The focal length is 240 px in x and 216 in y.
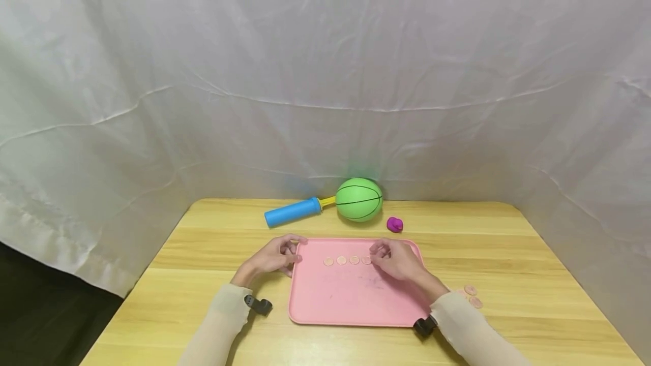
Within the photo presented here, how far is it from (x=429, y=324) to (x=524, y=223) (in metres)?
0.48

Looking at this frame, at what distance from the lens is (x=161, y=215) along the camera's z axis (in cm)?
65.6

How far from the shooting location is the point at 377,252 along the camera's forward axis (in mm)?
598

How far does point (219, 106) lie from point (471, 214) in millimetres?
761

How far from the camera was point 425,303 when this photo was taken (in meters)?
0.52

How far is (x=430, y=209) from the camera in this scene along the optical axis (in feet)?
2.47

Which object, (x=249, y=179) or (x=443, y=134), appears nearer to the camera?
(x=443, y=134)

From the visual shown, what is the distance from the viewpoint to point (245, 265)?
19.89 inches

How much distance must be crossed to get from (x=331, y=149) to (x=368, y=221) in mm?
259

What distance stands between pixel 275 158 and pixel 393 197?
1.283ft

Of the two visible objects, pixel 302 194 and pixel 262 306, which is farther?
pixel 302 194

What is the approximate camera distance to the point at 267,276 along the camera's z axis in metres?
0.57

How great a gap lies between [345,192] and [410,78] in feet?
1.12

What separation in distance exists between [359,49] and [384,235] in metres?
0.49

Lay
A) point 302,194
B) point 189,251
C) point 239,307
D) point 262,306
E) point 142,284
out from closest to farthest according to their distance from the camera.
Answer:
point 239,307 < point 262,306 < point 142,284 < point 189,251 < point 302,194

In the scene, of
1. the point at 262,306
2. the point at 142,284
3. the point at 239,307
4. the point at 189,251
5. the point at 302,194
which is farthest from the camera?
the point at 302,194

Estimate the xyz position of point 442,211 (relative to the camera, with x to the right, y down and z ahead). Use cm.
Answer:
(36.1, 9.8, 74.3)

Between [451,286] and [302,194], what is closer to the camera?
[451,286]

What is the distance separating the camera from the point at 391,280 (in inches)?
22.13

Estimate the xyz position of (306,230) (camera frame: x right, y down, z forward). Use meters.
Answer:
(-0.052, 0.152, 0.694)

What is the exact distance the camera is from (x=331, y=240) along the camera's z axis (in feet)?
2.17

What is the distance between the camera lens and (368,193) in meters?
0.65

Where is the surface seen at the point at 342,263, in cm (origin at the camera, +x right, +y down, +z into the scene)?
(4.5, 22.0, 60.3)
